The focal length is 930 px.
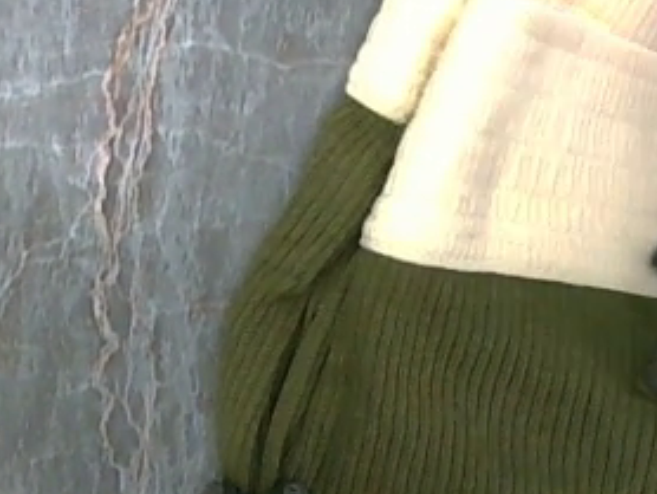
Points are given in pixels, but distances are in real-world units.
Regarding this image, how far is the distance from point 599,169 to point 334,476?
0.06 meters

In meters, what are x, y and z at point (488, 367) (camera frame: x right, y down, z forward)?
(0.024, 0.019, 0.143)

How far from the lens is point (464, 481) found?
0.15 m

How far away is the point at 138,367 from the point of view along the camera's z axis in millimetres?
139

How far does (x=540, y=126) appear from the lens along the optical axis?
0.451 ft

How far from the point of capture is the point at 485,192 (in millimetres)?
136

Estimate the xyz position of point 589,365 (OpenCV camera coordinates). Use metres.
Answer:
(0.041, 0.019, 0.146)

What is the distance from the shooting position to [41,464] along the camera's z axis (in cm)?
13.7

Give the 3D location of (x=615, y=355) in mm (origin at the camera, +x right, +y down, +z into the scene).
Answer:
(45, 17, 147)

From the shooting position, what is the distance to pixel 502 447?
0.478 feet

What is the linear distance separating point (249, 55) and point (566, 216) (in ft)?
0.17

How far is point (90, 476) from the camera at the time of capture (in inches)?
5.50

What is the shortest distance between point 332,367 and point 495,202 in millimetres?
35

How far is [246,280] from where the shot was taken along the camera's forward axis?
5.57 inches

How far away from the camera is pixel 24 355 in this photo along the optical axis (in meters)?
0.13

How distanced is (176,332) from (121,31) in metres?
0.04

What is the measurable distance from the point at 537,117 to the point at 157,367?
2.63 inches

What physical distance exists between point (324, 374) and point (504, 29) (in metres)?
0.06
